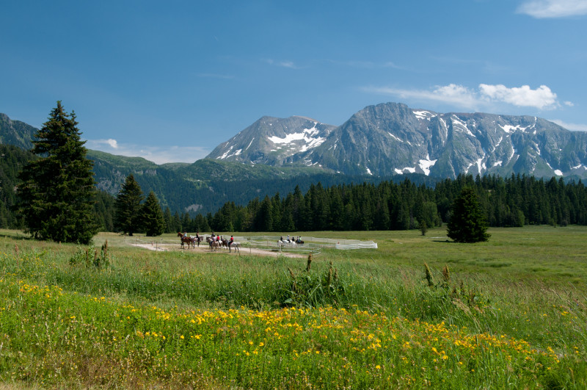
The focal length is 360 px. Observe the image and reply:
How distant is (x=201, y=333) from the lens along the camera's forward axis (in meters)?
5.67

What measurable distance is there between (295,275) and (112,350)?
20.8 ft

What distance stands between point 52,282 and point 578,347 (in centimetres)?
1302

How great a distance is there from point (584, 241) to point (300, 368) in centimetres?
6819

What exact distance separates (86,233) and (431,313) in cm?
3518

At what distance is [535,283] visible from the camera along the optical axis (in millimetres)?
17234

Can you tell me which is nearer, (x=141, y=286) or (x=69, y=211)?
(x=141, y=286)

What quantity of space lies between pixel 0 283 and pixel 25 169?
110 ft

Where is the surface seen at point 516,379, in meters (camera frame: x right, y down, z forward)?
(3.05, 2.51, 4.87)

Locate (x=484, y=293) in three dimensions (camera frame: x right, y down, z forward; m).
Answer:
(5.46, 2.81, 10.21)

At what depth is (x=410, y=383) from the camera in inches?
182

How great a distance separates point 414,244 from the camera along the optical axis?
2178 inches

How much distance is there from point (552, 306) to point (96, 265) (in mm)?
14219

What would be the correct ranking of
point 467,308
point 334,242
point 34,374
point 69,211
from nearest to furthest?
point 34,374 < point 467,308 < point 69,211 < point 334,242

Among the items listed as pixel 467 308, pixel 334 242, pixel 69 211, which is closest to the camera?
pixel 467 308

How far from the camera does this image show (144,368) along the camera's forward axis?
4922 millimetres

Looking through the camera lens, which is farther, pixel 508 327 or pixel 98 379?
pixel 508 327

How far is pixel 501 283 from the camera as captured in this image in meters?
15.0

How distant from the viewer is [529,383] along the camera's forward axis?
481 cm

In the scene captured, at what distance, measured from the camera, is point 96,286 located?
425 inches

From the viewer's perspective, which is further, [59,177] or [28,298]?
[59,177]

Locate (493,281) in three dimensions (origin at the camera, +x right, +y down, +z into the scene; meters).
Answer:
(9.65, 4.18, 17.23)

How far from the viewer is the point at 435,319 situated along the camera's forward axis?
27.1 ft
